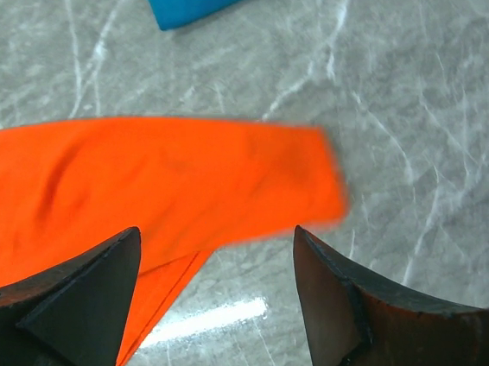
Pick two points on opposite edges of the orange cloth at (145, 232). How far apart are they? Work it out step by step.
Actual size ≈ 20.4 cm
Edge pixels: (145, 117), (145, 337)
Apparent size = 337 − 117 = 220 px
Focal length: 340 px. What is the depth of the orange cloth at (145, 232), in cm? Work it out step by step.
Depth = focal length × actual size ÷ apparent size = 340 × 20.4 ÷ 220 = 31.5 cm
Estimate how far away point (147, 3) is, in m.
0.313
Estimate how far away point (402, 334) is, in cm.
5.4
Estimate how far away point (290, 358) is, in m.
0.285
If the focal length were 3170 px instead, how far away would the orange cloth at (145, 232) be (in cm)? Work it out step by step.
Depth = focal length × actual size ÷ apparent size = 3170 × 20.4 ÷ 220 = 293.9 cm
